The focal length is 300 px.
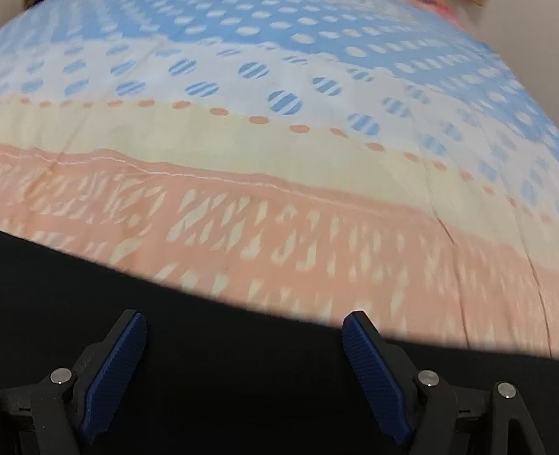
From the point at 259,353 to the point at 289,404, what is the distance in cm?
2.7

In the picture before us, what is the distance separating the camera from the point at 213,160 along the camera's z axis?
0.202 m

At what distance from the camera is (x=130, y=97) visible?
241mm

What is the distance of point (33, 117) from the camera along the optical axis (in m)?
0.217

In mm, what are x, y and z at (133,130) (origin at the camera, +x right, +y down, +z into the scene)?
(-115, -79, 214)

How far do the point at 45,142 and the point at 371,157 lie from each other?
0.277 metres

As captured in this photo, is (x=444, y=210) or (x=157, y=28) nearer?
(x=444, y=210)

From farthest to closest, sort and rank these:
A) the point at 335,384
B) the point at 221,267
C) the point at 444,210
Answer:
the point at 444,210, the point at 221,267, the point at 335,384

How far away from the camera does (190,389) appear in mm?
111

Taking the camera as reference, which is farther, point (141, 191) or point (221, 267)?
point (141, 191)

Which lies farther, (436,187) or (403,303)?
(436,187)

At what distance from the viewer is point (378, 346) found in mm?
93

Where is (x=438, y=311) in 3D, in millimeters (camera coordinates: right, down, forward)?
(93, 47, 153)

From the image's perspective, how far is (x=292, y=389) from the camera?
118 millimetres

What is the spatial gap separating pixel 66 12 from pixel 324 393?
85.8 cm

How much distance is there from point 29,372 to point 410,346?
192 millimetres

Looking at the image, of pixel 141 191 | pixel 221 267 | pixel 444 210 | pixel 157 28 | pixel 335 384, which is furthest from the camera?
pixel 157 28

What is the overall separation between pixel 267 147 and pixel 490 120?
0.334m

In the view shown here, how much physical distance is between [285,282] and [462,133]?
0.908 ft

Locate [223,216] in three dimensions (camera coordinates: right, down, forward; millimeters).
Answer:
(-32, -7, 174)

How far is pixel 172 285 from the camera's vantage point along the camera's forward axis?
0.141 meters

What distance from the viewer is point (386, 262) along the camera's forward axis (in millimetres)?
169

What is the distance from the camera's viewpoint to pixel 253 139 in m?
0.220
